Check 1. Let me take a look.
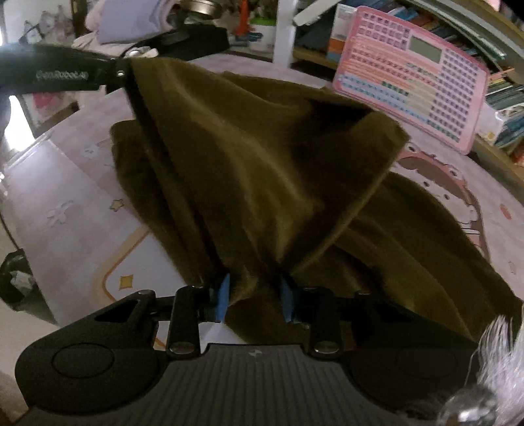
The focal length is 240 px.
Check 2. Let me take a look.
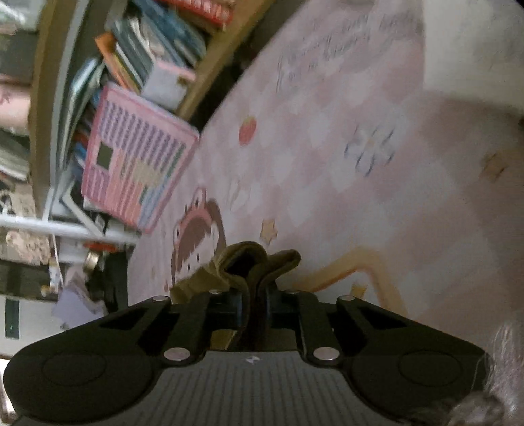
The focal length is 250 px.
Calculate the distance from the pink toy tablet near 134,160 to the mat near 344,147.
16.4 in
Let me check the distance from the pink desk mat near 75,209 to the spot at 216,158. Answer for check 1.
6.7 in
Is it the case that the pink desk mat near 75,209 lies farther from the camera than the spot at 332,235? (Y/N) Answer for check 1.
Y
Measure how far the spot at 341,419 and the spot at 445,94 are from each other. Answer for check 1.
20.9 in
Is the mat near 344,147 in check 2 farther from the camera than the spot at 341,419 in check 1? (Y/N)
Y
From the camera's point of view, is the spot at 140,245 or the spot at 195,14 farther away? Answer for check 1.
the spot at 195,14
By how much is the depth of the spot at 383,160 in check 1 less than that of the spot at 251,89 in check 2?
6.1 in
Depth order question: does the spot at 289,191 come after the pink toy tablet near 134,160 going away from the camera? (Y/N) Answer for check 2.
N
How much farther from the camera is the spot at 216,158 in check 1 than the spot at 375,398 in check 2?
4.2 in
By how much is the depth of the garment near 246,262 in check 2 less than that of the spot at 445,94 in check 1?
7.4 in
